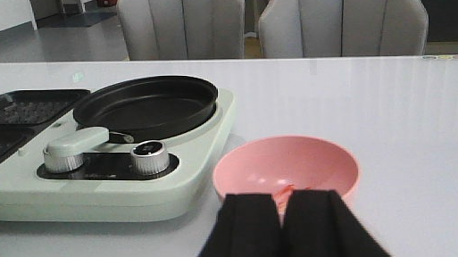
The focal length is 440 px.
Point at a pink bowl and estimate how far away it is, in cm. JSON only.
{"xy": [265, 165], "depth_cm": 44.4}
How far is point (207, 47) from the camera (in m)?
1.832
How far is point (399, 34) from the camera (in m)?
1.236
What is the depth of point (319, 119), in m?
0.635
